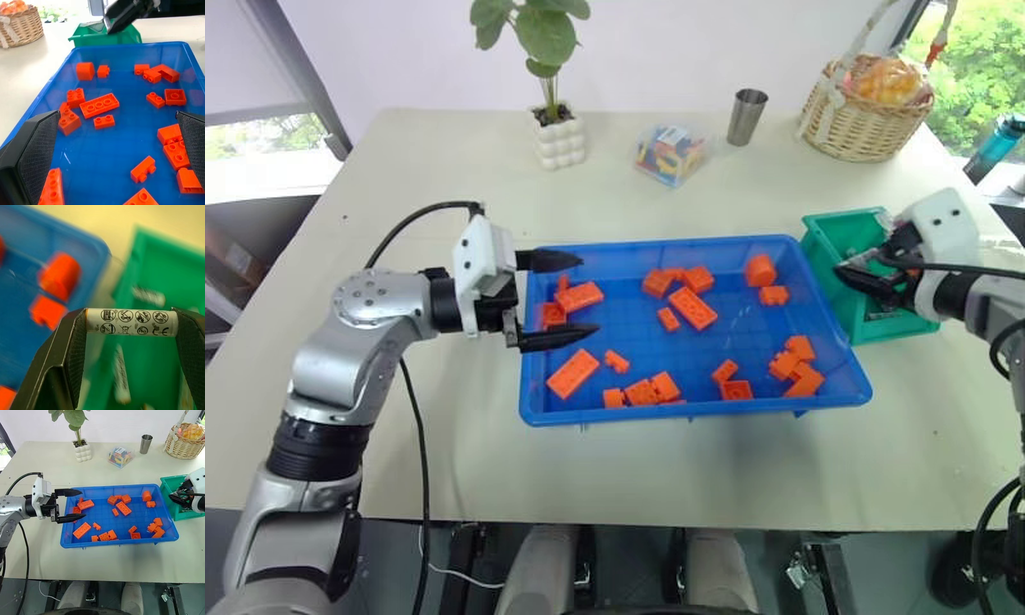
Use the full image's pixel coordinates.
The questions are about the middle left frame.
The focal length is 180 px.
the battery at pixel (133,322) camera distance ... 9.2 cm.
the battery at pixel (133,322) width (real) ... 1.3 cm.
the battery at pixel (133,322) length ... 4.6 cm.
